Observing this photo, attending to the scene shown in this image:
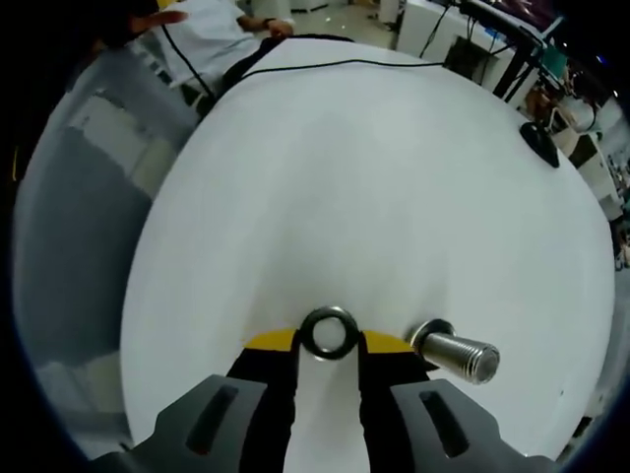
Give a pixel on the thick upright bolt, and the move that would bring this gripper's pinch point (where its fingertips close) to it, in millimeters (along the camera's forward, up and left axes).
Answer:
[458, 353], offset (-57, 12, -56)

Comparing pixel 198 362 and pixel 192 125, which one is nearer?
pixel 198 362

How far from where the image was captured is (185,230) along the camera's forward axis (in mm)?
141

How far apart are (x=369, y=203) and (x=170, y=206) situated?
0.167 m

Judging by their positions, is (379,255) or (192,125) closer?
(379,255)

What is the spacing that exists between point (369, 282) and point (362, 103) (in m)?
0.169

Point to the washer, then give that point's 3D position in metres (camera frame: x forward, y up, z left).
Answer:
(329, 332), at (0.120, -0.057, -0.004)

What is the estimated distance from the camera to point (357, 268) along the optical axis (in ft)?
0.430

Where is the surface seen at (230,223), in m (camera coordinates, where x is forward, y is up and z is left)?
(0.141, 0.013, 0.066)

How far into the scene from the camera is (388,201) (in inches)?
5.64

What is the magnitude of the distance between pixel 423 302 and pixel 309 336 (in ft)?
0.255

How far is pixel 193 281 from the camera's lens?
0.426 feet

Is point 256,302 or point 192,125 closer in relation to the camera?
point 256,302

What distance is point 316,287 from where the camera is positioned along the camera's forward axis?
0.421 ft

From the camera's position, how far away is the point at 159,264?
0.438 feet

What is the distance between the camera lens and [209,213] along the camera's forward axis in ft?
0.472

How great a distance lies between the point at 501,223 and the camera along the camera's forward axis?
13.8 centimetres

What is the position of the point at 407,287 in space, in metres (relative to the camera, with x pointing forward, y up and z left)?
(0.127, -0.030, -0.056)

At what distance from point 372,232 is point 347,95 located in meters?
0.151
